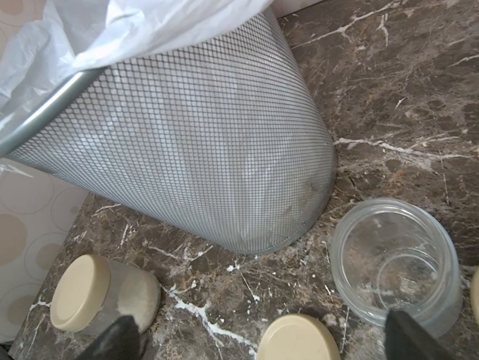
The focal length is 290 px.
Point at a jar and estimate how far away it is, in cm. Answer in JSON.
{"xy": [102, 291], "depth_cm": 35.0}
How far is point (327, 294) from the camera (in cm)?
30.6
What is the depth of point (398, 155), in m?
0.338
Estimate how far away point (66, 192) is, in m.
0.744
